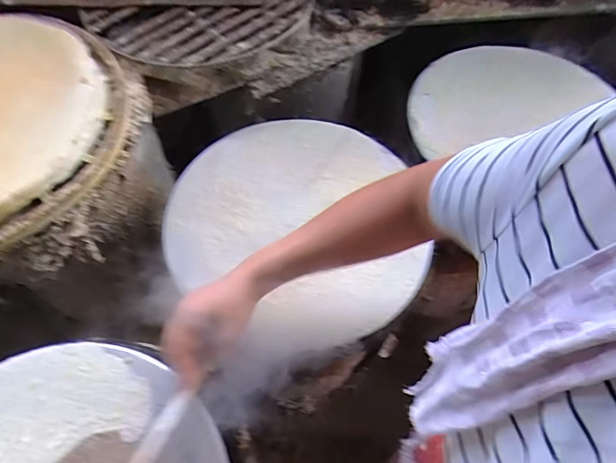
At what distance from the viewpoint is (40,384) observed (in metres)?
0.463

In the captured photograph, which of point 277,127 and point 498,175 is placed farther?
point 277,127

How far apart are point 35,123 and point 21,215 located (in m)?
0.125

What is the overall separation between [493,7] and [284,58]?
406mm

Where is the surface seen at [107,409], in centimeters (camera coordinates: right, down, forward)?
(-22.4, 19.7, 45.2)

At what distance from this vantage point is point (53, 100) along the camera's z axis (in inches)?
20.95

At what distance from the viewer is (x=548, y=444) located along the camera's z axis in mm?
219

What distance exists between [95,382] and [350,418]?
33.48 inches

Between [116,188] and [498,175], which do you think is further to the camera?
[116,188]

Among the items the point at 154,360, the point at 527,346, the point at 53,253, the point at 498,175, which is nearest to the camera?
the point at 527,346

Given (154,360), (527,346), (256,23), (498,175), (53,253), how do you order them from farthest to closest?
1. (256,23)
2. (53,253)
3. (154,360)
4. (498,175)
5. (527,346)

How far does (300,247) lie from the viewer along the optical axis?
0.421 metres

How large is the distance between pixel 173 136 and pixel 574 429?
2.803ft

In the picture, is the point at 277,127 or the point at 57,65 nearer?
the point at 57,65

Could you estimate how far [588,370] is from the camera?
0.642ft

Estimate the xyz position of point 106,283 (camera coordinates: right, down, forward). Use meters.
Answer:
(-0.378, 0.098, 0.765)

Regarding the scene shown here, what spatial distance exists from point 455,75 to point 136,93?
531mm

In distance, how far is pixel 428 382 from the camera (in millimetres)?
293

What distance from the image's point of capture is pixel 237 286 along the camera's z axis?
0.418m

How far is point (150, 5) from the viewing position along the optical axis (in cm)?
64.4

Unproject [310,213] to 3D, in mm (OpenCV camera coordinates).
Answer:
(4, -24, 581)

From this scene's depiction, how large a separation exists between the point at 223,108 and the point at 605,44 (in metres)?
0.596

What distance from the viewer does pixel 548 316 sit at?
22.0cm
